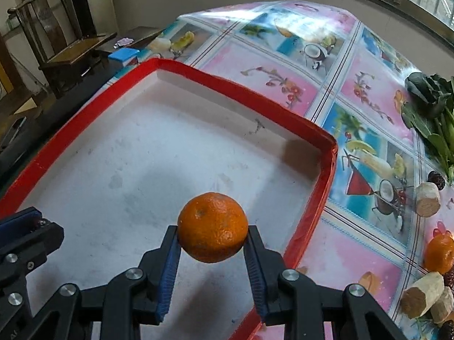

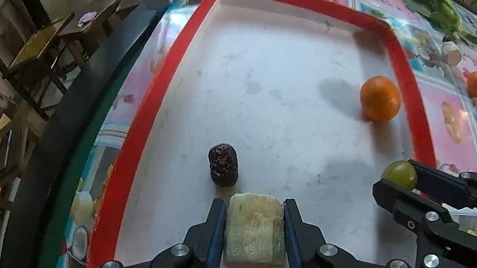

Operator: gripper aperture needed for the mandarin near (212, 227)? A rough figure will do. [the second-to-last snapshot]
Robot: around 4 cm
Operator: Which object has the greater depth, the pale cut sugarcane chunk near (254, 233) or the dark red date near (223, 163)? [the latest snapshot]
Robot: the dark red date
